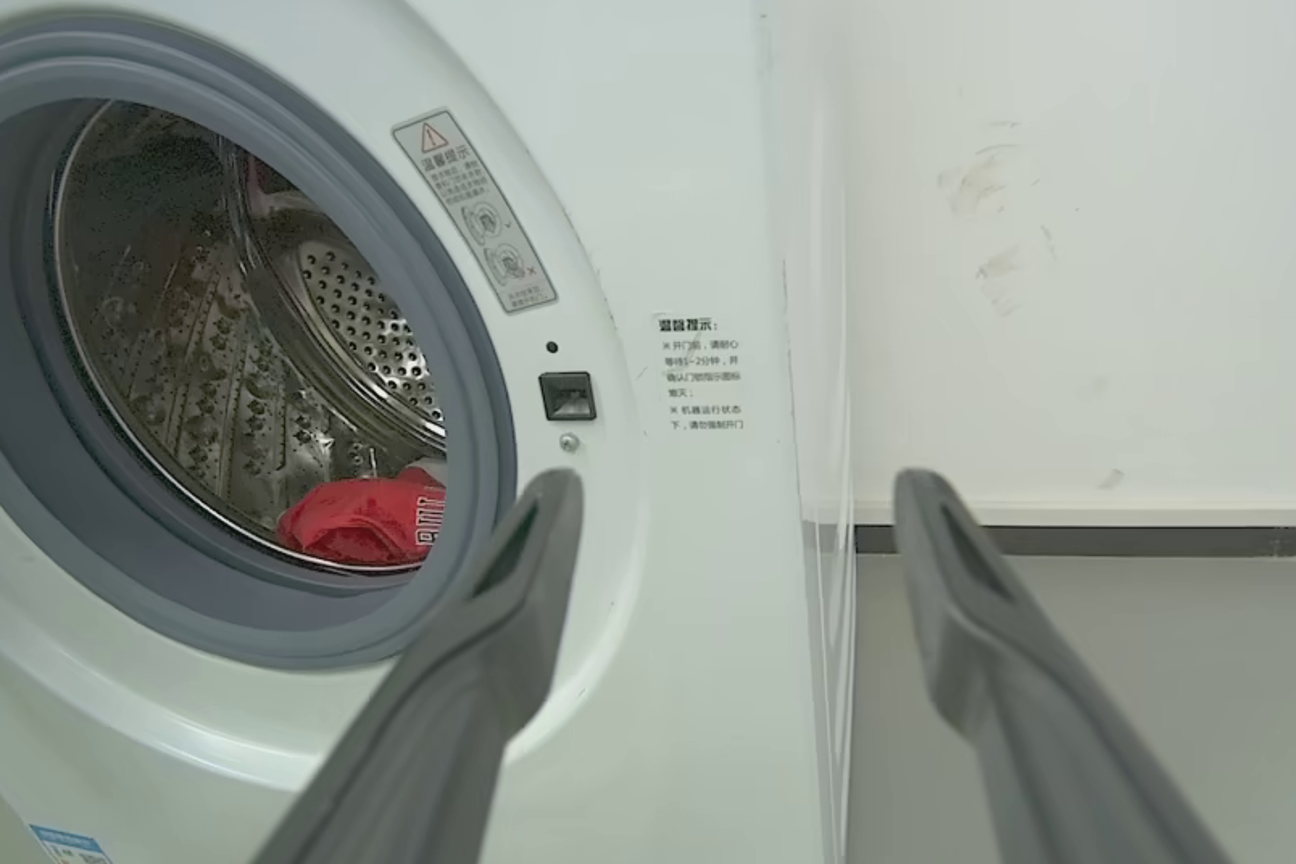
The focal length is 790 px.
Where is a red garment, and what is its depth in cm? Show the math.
Position in the image: (361, 523)
Edge pixels: (361, 479), (361, 564)
Apparent size = 564 - 479 = 85 px
True size ≈ 5.7 cm
Distance = focal length × true size / apparent size = 790 × 5.7 / 85 = 53.0 cm
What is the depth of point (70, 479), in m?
0.464
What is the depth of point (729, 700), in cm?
38.3
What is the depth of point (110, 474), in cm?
49.8
